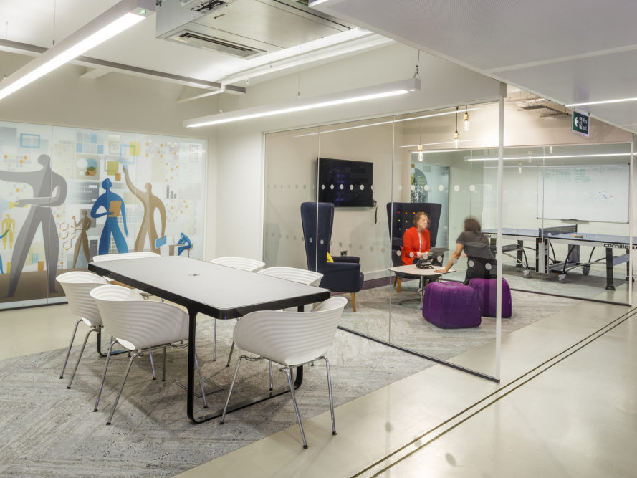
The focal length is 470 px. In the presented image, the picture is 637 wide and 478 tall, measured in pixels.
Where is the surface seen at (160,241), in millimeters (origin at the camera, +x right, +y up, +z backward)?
(-2522, -35, -7467)

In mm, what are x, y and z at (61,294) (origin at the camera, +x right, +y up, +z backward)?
(-3646, -795, -6672)

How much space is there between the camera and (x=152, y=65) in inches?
232

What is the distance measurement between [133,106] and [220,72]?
1.73 m

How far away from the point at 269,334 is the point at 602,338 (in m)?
4.29

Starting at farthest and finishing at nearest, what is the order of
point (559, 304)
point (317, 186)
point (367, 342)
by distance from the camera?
point (559, 304) > point (317, 186) > point (367, 342)

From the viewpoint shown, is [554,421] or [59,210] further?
[59,210]

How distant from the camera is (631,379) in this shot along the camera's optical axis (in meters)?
4.11

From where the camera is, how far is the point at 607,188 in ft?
24.1

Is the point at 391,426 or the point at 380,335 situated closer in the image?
the point at 391,426

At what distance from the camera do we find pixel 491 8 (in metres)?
2.31

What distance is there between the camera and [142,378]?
3.95m

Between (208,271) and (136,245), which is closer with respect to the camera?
(208,271)

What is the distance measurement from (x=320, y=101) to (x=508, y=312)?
3.85m

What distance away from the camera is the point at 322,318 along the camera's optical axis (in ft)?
9.90

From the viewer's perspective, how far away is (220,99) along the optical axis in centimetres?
786

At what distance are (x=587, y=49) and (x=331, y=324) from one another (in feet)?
7.76

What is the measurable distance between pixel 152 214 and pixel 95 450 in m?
4.99

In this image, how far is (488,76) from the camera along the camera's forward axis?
3848 millimetres

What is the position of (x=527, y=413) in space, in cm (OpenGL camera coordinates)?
(154, -128, -344)

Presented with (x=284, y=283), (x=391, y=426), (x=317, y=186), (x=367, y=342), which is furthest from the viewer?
(x=317, y=186)

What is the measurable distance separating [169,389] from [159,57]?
3.86 metres

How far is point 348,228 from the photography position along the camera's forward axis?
5.53m
